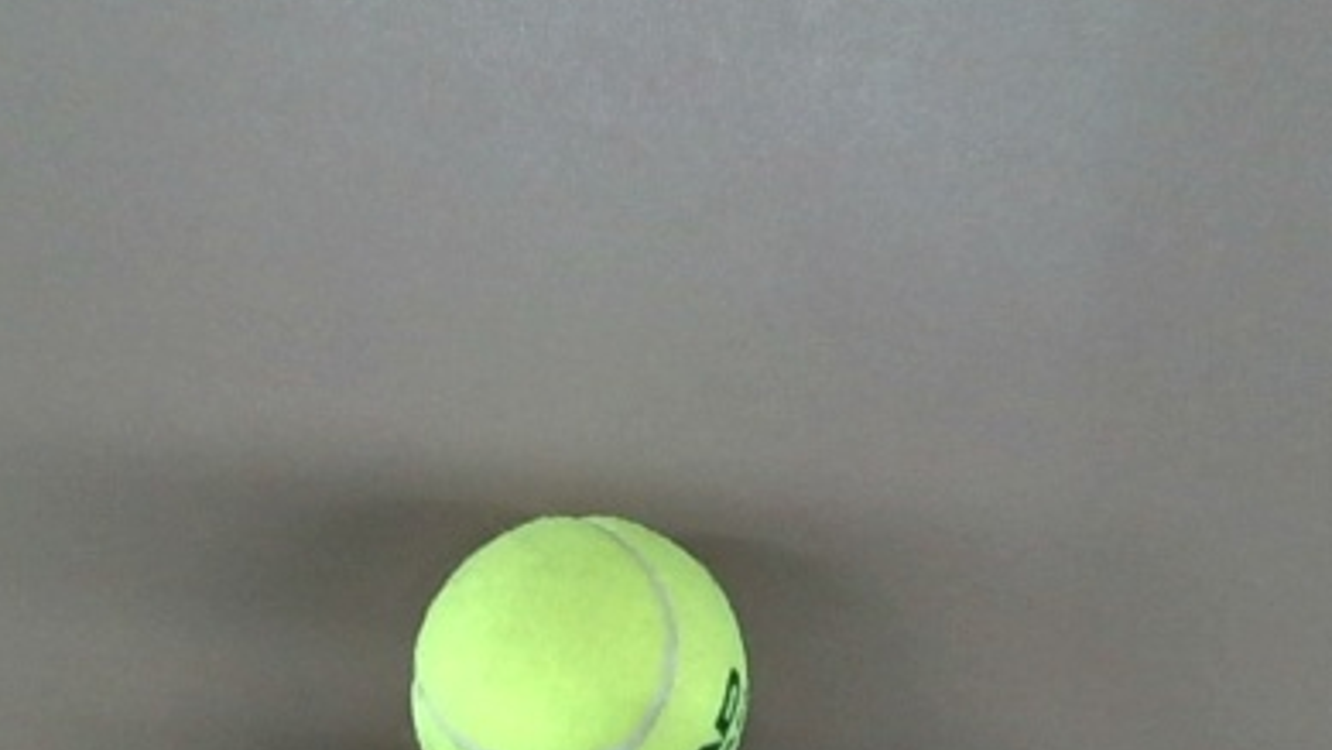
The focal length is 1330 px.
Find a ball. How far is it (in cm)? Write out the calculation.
Pixel: (580, 686)
Endpoints: (409, 690), (748, 690)
Apparent size = 748 − 409 = 339 px
Real size ≈ 6.5 cm
Distance from the camera = focal length × real size ÷ apparent size = 1330 × 6.5 ÷ 339 = 25.5 cm
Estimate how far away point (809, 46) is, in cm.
28.3
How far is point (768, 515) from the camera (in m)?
0.291
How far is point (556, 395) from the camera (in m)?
0.290
